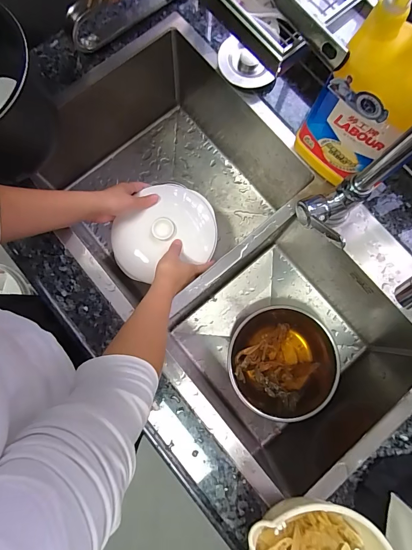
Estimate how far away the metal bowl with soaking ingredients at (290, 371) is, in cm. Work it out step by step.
Edge pixels: (284, 305), (284, 423)
Physical span ≈ 23.3 cm
Span in pixels = 423 - 305 = 118 px
Focal length ≈ 330 px
Distance = focal length · physical span / span in pixels = 330 · 23.3 / 118 = 65.2 cm
